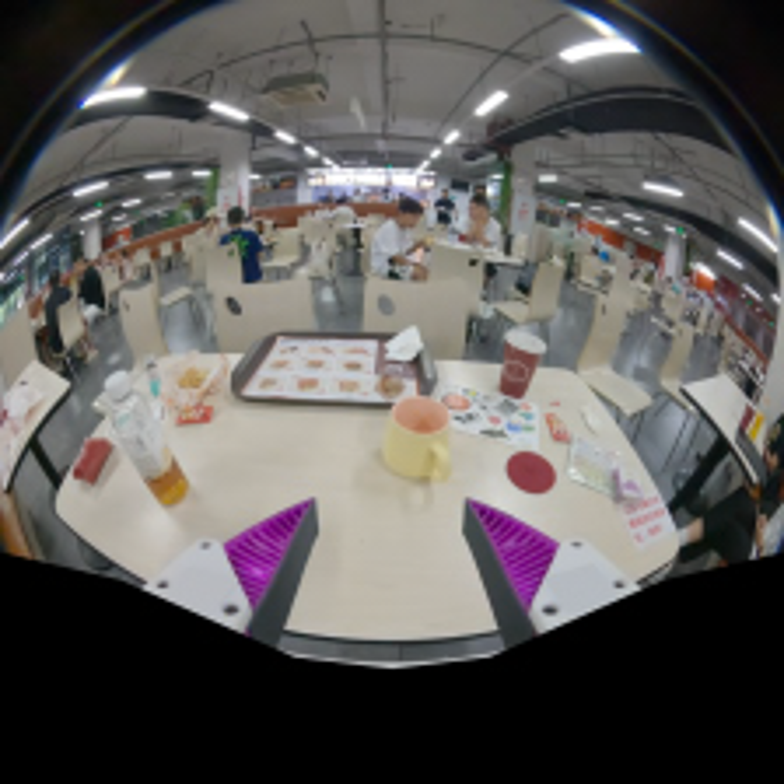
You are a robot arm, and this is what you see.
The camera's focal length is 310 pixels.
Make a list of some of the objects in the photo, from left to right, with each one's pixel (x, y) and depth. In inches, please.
- clear plastic bottle: [152, 442], 11.6 in
- red snack packet: [201, 414], 19.9 in
- beige chair: [246, 316], 35.6 in
- beige chair: [285, 260], 125.8 in
- sticker sheet: [295, 369], 25.8 in
- beige chair: [390, 306], 36.3 in
- crumpled white napkin: [407, 344], 28.5 in
- yellow mug: [418, 432], 18.6 in
- brown serving tray: [425, 372], 25.1 in
- sticker sheet: [491, 414], 22.5 in
- dark red paper cup: [523, 355], 21.9 in
- dark red coaster: [533, 474], 17.5 in
- beige chair: [544, 299], 74.0 in
- red snack packet: [554, 421], 21.8 in
- beige chair: [596, 358], 55.8 in

